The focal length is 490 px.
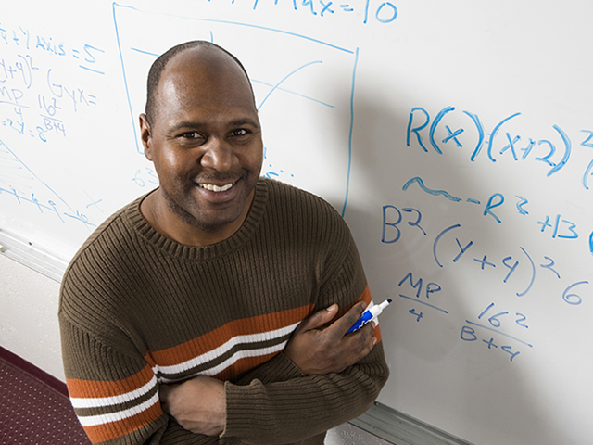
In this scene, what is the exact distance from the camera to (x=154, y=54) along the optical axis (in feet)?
3.35

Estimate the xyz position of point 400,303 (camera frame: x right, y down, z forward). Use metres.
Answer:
(0.22, 0.17, 1.03)

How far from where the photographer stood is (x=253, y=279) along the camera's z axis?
89cm

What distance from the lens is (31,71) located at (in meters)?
1.25

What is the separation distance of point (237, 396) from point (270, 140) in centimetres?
49

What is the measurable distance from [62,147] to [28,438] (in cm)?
121

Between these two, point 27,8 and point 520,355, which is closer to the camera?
point 520,355

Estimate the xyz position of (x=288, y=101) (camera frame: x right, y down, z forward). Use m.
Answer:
(-0.01, -0.23, 0.92)

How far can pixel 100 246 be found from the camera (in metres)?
0.82

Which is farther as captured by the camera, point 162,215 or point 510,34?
point 162,215

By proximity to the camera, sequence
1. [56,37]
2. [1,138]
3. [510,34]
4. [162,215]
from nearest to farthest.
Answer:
[510,34]
[162,215]
[56,37]
[1,138]

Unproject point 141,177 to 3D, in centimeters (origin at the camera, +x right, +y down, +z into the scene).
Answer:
(-38, -11, 123)

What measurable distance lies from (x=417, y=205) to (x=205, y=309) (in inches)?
16.7

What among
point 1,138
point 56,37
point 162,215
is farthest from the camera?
point 1,138

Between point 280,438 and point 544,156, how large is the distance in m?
0.68

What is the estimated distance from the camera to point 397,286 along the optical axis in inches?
39.7

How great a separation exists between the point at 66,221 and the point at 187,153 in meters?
0.94

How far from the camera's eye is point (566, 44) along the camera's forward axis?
2.11 feet

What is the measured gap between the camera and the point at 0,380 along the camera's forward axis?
6.91 feet

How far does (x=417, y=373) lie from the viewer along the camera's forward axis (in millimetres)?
1101

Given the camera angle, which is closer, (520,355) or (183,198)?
(183,198)

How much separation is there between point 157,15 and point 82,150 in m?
0.48

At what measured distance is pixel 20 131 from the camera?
1.40m
